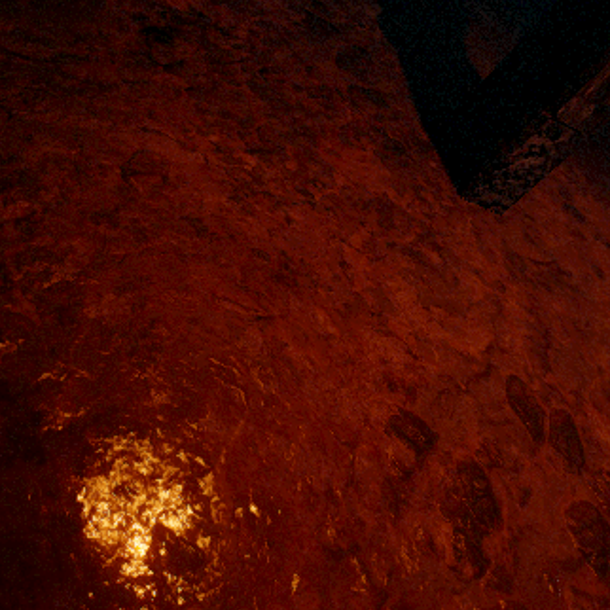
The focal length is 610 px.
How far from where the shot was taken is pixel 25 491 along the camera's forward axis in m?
1.00

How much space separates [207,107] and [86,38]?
48cm

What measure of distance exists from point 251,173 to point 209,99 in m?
0.39

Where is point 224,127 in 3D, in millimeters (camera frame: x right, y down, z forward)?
(-290, -616, 2078)

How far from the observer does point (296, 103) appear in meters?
2.47

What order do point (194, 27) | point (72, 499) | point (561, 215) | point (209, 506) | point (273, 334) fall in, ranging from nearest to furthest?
point (72, 499), point (209, 506), point (273, 334), point (194, 27), point (561, 215)

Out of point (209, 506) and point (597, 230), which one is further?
point (597, 230)

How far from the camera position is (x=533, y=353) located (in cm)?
225

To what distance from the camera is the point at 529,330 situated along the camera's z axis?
232 centimetres

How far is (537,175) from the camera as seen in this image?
2.62m

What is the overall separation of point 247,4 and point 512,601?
253 centimetres

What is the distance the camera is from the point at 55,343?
3.89 ft

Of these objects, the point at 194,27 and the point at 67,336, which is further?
the point at 194,27

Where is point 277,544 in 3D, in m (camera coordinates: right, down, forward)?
(-0.06, 0.49, 1.25)

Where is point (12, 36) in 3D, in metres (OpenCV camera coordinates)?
(-0.93, -0.85, 1.78)

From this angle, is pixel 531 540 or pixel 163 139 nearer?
pixel 531 540

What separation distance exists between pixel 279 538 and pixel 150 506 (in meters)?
0.30

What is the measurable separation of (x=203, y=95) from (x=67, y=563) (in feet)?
5.47

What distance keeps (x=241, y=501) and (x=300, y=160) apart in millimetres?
1359

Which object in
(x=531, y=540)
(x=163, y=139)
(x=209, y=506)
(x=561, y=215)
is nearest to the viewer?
(x=209, y=506)

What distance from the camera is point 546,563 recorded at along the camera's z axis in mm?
1673

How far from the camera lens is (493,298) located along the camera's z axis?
2.33 meters

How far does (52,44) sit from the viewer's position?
6.13 ft
